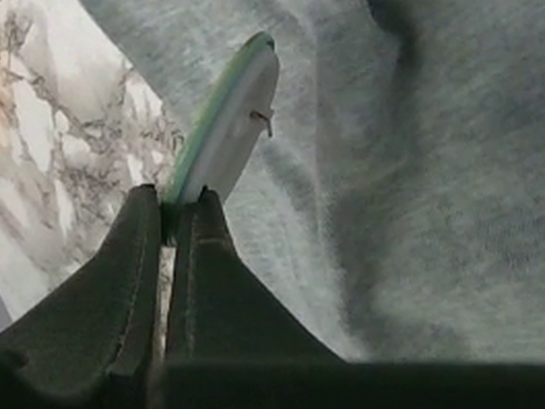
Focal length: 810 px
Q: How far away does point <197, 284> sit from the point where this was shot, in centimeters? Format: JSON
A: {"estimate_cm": 9.7}
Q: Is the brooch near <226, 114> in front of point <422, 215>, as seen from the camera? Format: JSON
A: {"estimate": true}
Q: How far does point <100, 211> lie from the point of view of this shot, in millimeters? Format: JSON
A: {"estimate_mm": 350}
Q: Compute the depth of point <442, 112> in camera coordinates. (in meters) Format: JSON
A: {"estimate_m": 0.161}
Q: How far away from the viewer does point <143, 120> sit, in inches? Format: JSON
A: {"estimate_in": 10.8}
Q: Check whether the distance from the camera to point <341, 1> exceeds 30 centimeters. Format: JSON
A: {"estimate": false}
